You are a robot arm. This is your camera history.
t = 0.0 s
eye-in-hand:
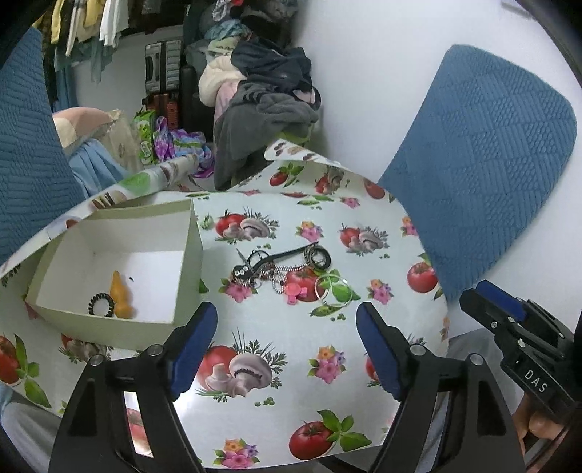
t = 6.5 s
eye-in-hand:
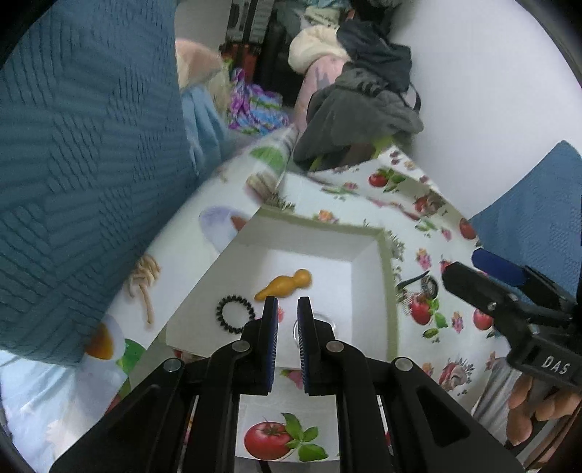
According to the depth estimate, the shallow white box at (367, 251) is 31.1 centimeters from the camera.
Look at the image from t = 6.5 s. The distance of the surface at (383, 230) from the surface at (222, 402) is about 27.8 centimeters.
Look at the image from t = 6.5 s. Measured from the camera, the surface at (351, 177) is 73.3 centimeters away.
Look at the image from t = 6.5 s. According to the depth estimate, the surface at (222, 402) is 5.1 centimeters from the camera.
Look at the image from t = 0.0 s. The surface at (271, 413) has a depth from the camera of 22.3 centimeters.
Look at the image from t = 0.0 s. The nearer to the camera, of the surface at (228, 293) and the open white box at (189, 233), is the open white box at (189, 233).
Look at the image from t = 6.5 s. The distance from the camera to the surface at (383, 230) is 27.8 centimeters.
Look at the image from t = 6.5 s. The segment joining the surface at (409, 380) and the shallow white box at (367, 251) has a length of 26.9 centimeters.
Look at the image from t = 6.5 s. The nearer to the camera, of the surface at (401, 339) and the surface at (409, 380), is the surface at (409, 380).
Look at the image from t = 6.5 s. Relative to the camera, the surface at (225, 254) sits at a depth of 32.8 centimeters.
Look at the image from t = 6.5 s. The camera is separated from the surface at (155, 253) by 15.5 centimeters.
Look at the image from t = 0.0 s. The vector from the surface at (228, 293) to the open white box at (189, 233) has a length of 11.2 centimeters.
